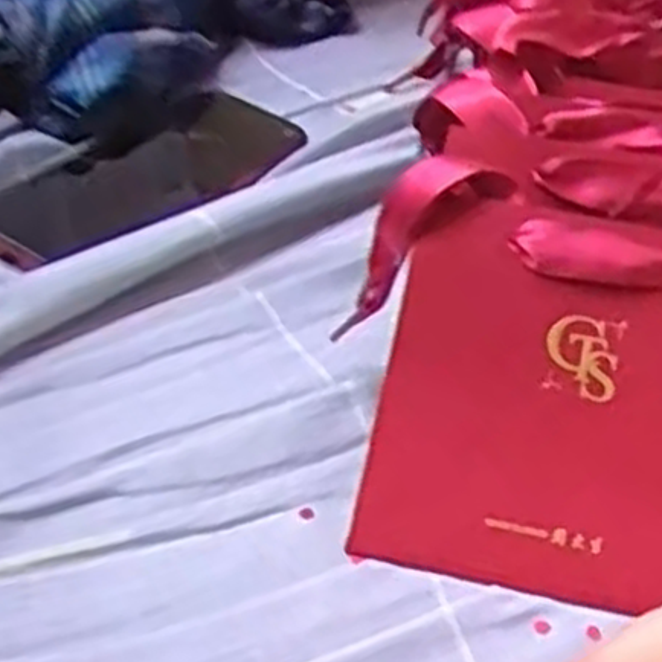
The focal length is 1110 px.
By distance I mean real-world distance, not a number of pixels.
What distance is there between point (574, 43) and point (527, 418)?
170mm

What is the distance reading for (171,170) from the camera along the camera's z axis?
2.229 feet

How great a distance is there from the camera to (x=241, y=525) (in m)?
0.41

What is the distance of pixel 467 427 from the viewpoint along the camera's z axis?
40.1 centimetres

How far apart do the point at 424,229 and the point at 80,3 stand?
0.28m

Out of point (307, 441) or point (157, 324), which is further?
point (157, 324)

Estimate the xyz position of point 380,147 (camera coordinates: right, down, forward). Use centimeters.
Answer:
(2.6, -9.5, 57.6)

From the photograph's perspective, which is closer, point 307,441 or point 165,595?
point 165,595

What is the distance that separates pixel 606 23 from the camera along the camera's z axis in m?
0.47

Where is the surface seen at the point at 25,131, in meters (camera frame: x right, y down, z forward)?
(-0.149, -0.097, 0.557)

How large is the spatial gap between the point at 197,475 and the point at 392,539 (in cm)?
7.9

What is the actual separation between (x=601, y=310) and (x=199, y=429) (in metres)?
0.16

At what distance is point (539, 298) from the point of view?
1.355ft

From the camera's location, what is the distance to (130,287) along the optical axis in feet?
1.60

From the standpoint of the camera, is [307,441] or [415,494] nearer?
[415,494]

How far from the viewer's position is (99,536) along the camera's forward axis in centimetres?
40.0

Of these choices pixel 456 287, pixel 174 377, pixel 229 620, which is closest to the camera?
pixel 229 620

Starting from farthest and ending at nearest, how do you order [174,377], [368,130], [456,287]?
[368,130] → [174,377] → [456,287]

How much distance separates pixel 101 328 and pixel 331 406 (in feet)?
0.34

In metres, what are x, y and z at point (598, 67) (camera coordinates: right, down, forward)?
(0.116, -0.114, 0.476)

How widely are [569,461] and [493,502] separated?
0.03 meters

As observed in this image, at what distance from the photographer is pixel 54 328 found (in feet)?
1.53

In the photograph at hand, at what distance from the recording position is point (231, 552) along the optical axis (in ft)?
1.30
